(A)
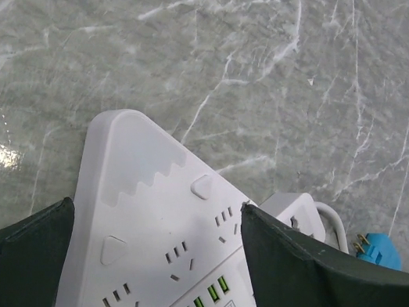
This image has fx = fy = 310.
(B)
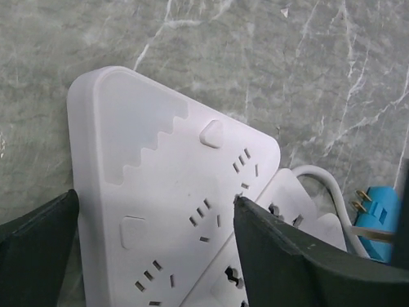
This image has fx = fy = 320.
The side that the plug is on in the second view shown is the right.
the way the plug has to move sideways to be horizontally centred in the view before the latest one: left.
